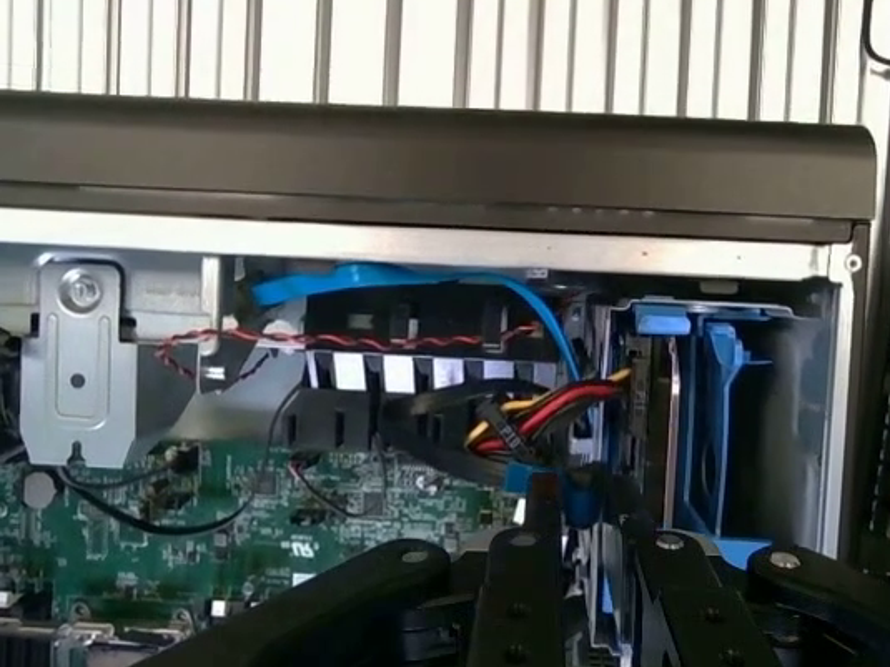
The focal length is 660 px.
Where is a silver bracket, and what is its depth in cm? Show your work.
Pixel: (79, 370)
Edges: (79, 263), (79, 446)
Apparent size = 446 - 263 = 183 px
True size ≈ 7.7 cm
Distance from the camera = focal length × true size / apparent size = 660 × 7.7 / 183 = 27.8 cm
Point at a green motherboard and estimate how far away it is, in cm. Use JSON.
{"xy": [105, 573], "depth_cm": 36.0}
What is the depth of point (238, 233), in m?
0.20
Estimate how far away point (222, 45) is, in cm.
37.0
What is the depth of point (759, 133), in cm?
19.4
